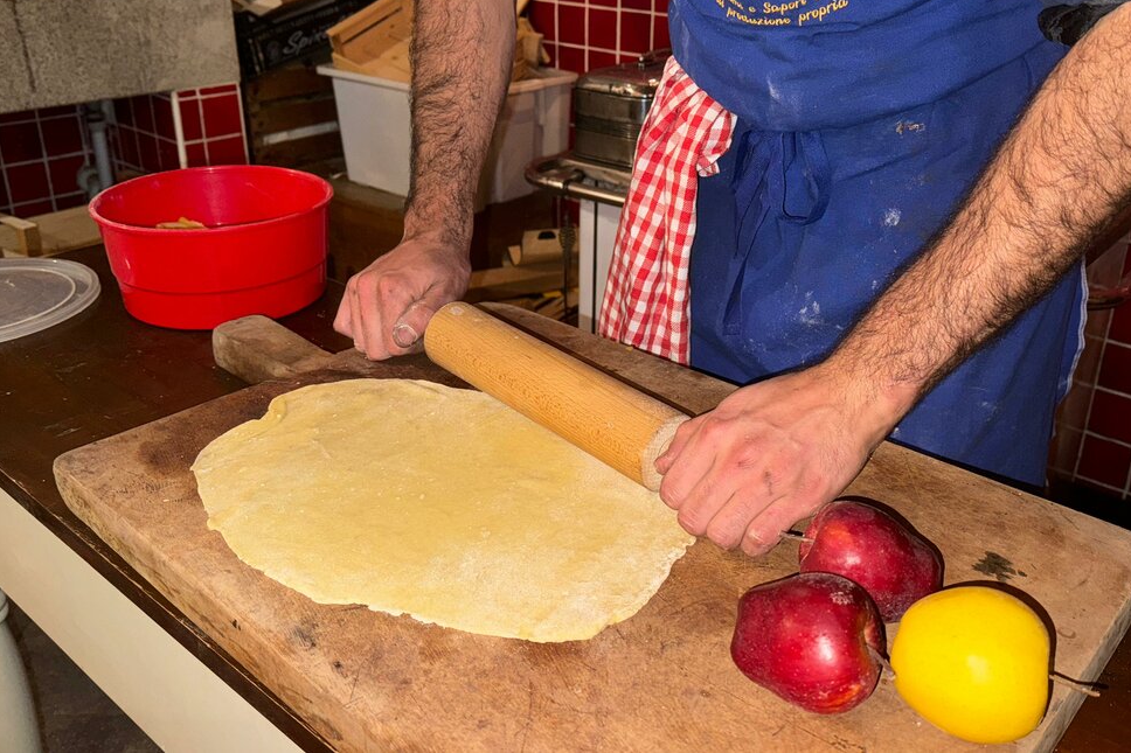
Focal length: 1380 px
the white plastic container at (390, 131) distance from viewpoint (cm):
245.0
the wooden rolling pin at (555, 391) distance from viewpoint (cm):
103.3
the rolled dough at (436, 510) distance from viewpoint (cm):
99.3
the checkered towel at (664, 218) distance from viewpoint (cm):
128.2
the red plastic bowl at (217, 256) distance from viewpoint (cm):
129.9
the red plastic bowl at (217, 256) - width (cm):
21.2
